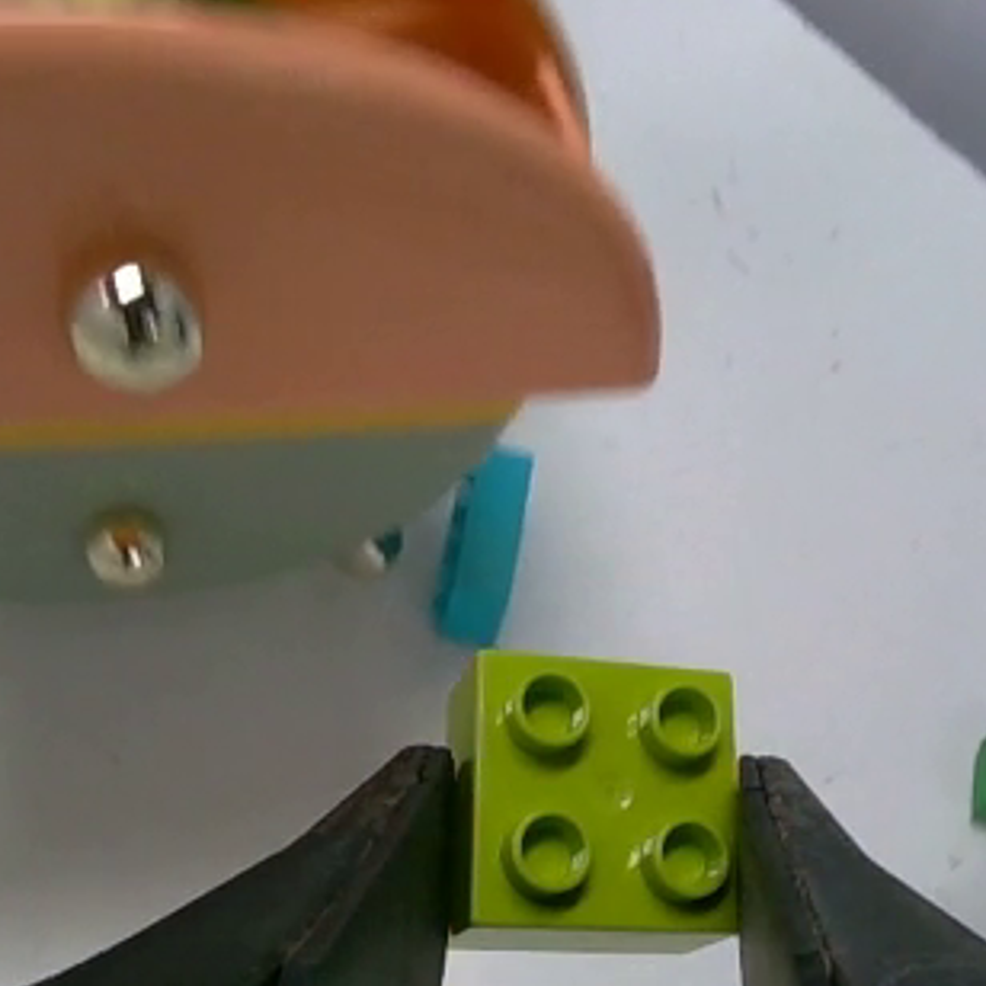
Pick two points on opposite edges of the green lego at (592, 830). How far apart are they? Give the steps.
True size ~ 3.1 cm
Opposite edges: (592, 661), (592, 929)
Size in the image = 929 - 661 = 268 px
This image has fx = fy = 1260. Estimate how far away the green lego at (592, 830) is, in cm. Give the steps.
Distance from the camera = focal length * true size / size in the image = 1260 * 3.1 / 268 = 14.6 cm
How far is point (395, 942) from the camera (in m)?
0.11
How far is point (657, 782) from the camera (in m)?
0.14
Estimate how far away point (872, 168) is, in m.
0.66
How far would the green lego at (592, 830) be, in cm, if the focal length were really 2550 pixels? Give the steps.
Distance from the camera = focal length * true size / size in the image = 2550 * 3.1 / 268 = 29.5 cm
